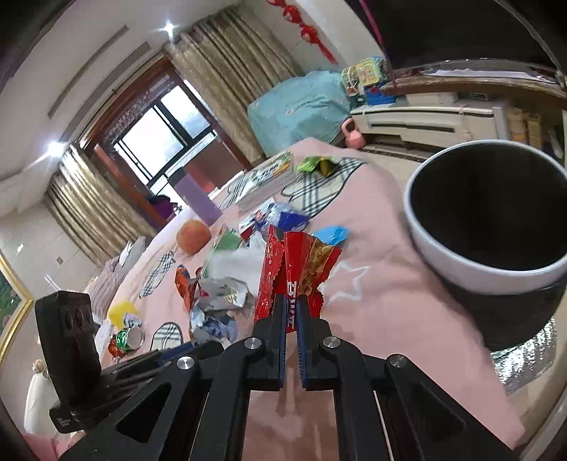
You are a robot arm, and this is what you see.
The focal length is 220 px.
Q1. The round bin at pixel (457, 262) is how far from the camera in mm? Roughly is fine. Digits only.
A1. 110

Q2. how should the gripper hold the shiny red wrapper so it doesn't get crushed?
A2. gently, with a light pinch

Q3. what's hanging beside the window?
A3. long beige curtains

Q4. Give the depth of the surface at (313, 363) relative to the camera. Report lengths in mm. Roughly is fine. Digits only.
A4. 72

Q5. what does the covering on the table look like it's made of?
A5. it looks like pink fabric with some checked patches.

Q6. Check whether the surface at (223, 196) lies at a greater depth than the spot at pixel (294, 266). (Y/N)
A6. Y

